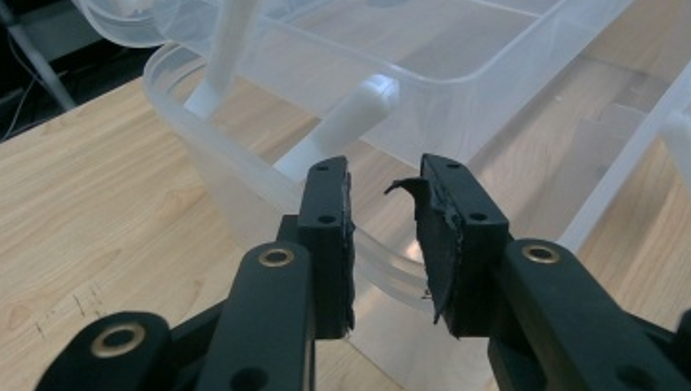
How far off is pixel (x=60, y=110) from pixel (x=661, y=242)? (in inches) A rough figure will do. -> Approximately 69 inches.
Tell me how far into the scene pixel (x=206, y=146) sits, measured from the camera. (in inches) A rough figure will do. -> Approximately 6 inches.
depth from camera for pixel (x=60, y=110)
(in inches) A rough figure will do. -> Approximately 58 inches.
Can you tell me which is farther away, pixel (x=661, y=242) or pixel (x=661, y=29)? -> Pixel (x=661, y=29).
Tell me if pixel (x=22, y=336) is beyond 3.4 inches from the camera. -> Yes.
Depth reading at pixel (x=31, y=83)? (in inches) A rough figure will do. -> Approximately 59 inches.
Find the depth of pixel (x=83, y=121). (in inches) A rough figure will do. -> Approximately 14 inches.
